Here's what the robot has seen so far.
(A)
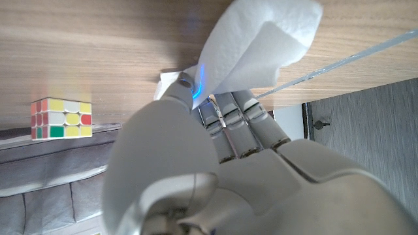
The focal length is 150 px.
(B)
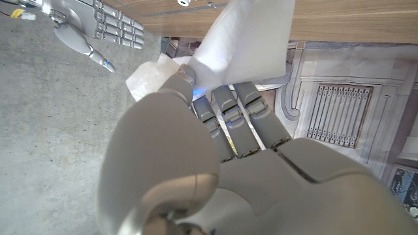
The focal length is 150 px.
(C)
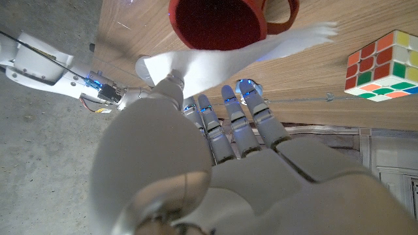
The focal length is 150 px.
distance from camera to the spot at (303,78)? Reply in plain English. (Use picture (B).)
Looks like 54.7cm.
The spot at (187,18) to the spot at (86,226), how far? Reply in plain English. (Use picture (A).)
It comes to 81.4cm.
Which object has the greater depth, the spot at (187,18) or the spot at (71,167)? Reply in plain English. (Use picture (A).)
It would be the spot at (71,167).
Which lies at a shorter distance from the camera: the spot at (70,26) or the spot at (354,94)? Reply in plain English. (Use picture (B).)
It's the spot at (70,26).
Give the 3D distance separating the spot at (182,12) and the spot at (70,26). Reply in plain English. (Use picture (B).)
~35.3cm
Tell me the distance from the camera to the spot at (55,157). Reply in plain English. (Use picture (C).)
Maybe 54.9cm.
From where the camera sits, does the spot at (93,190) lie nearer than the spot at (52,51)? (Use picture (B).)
No.
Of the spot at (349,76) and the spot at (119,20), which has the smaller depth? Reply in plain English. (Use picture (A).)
Looks like the spot at (119,20).
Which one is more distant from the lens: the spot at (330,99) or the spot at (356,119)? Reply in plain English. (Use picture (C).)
The spot at (356,119) lies farther out.
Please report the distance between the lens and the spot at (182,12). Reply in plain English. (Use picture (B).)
The spot at (182,12) sits about 54.5cm away.
